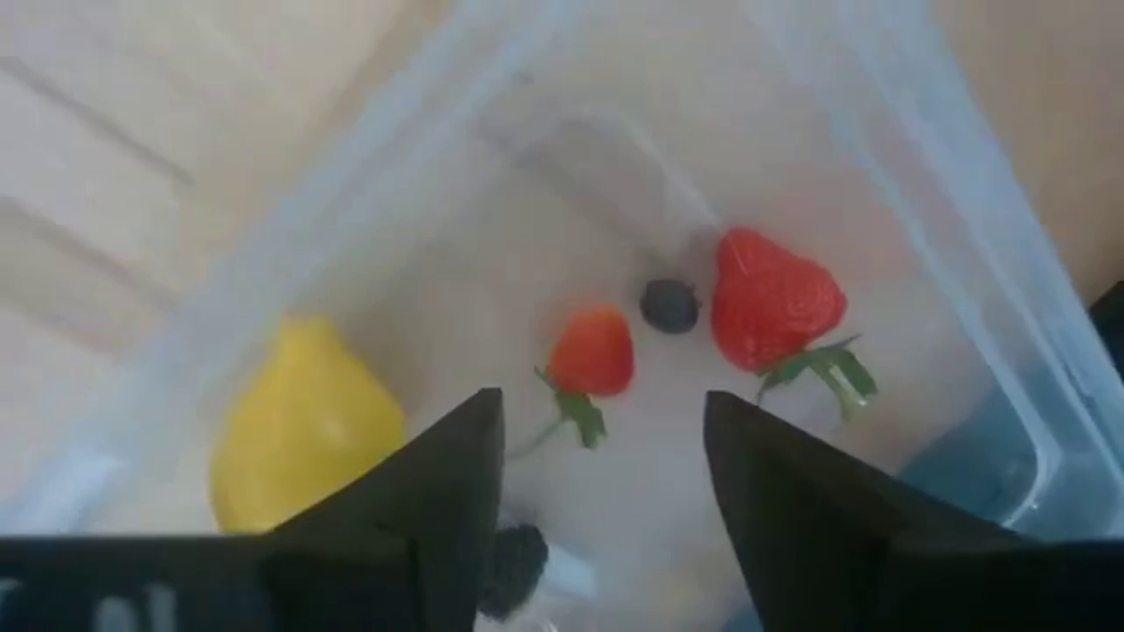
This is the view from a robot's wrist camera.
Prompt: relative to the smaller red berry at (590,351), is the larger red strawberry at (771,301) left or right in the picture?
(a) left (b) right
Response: b

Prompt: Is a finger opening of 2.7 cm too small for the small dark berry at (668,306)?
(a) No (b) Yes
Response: a

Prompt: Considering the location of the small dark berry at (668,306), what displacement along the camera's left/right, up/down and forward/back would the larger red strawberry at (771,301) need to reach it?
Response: Left by 2 cm, down by 0 cm and forward by 2 cm.

